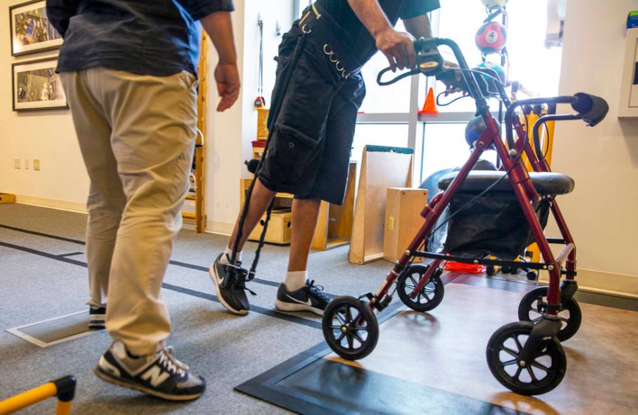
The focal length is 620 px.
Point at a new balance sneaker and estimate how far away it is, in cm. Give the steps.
Location: (150, 374)
Edges: (99, 360), (205, 388)
Size in pixels = √((205 − 99)² + (388 − 360)²) = 110 px
Actual size ≈ 26.6 cm
Distance from the camera = focal length × actual size / size in pixels = 620 × 26.6 / 110 = 149.9 cm
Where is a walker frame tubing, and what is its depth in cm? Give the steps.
Location: (515, 181)
Edges: (458, 48), (548, 313)
Size in pixels = √((548 − 458)² + (313 − 48)²) = 280 px
Actual size ≈ 75.8 cm
Distance from the camera = focal length × actual size / size in pixels = 620 × 75.8 / 280 = 167.8 cm
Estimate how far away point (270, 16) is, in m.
4.238
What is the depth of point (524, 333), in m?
1.578
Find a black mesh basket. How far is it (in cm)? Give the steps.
Location: (490, 226)
Edges: (447, 231), (546, 219)
Size in pixels = √((546 − 447)² + (231 − 219)²) = 100 px
Actual size ≈ 27.4 cm
Distance from the camera = focal length × actual size / size in pixels = 620 × 27.4 / 100 = 169.9 cm
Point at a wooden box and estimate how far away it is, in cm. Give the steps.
Location: (402, 220)
Edges: (391, 261), (411, 188)
Size in pixels = √((411 − 391)² + (261 − 188)²) = 76 px
Actual size ≈ 40.7 cm
Distance from the camera = focal length × actual size / size in pixels = 620 × 40.7 / 76 = 332.0 cm
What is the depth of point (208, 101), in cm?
419.1
